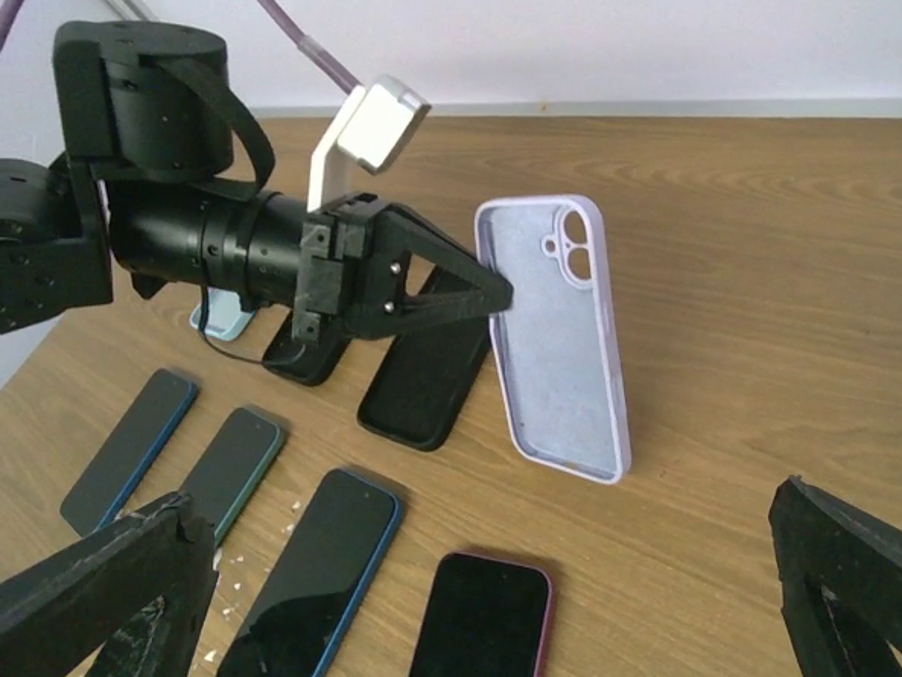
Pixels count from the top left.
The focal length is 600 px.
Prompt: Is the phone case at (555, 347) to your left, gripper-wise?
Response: No.

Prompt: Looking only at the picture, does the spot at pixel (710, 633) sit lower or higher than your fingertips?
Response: Lower.

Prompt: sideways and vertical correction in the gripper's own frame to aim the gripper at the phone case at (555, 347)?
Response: Right: 34 millimetres and down: 76 millimetres.

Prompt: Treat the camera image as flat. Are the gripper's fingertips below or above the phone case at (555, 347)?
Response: Below.

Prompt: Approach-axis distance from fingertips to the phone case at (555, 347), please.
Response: 195 millimetres.

